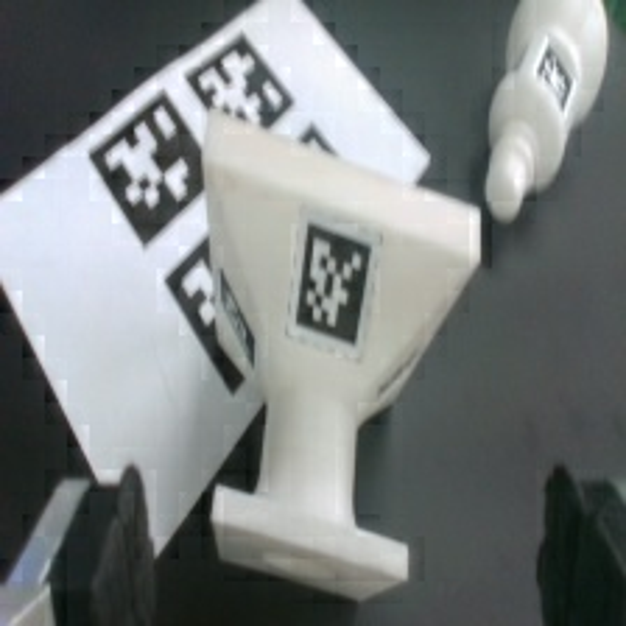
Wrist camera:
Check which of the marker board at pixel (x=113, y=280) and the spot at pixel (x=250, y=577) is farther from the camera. the marker board at pixel (x=113, y=280)
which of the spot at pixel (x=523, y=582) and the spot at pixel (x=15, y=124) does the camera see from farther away the spot at pixel (x=15, y=124)
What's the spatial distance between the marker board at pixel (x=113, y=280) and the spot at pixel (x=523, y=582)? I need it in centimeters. 19.6 cm
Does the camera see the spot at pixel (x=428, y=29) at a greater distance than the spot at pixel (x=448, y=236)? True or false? true
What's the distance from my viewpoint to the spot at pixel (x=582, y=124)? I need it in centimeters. 31.1 cm
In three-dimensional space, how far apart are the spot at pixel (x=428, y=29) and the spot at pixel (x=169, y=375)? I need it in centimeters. 22.9 cm
